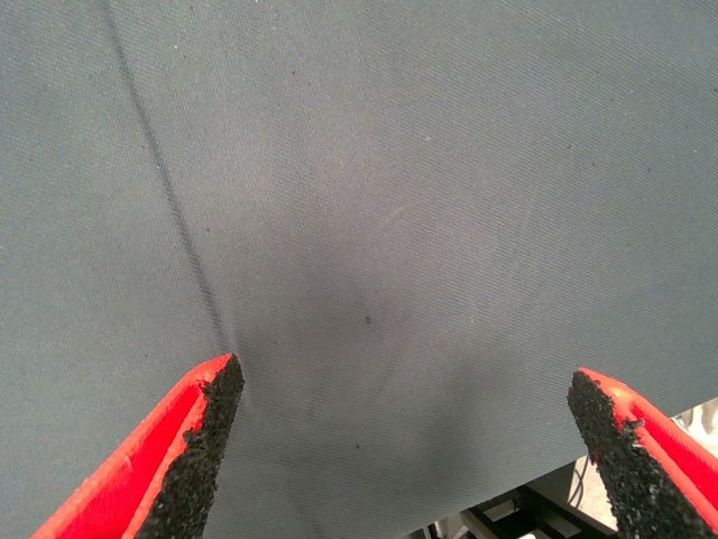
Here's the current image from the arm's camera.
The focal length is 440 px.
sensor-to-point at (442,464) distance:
0.164 m
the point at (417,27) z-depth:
0.148 m
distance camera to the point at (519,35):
0.157 m
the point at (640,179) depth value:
0.172 m
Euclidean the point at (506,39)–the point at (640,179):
0.077 m
